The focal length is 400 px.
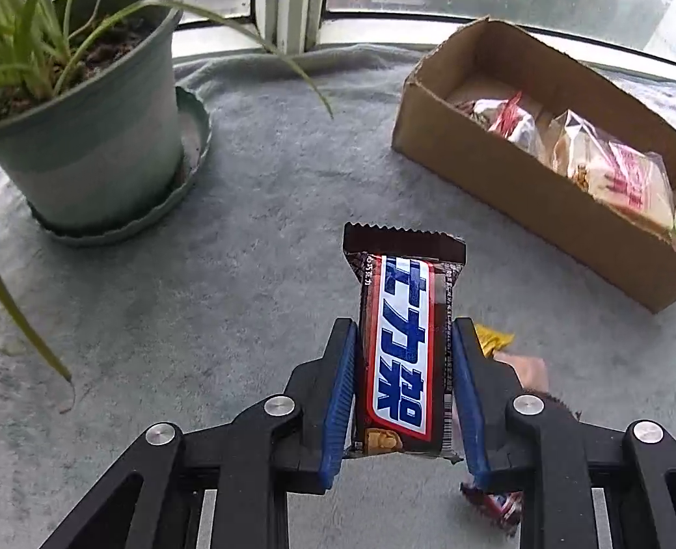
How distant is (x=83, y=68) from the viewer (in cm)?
17.0

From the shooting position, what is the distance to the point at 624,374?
0.208m

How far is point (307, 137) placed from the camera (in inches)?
11.05

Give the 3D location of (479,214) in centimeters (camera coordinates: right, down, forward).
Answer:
(9.7, -4.0, 26.0)

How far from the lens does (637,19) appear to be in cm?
35.6

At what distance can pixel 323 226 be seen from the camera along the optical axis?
0.246 metres

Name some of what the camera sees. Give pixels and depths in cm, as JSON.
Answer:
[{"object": "cardboard box", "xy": [541, 211], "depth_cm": 23.4}]

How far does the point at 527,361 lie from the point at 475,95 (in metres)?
0.242

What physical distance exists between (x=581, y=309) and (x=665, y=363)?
0.085 metres

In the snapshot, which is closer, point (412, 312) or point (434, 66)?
point (412, 312)

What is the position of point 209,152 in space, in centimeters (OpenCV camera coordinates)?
(-9.4, -8.3, 26.6)

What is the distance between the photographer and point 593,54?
0.385 metres

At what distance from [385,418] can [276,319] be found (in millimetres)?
129

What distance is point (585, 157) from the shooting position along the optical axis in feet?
0.768

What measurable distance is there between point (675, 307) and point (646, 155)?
0.130m

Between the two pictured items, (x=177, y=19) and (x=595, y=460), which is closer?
(x=595, y=460)

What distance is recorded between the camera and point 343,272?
9.14 inches

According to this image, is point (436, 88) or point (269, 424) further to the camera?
point (436, 88)
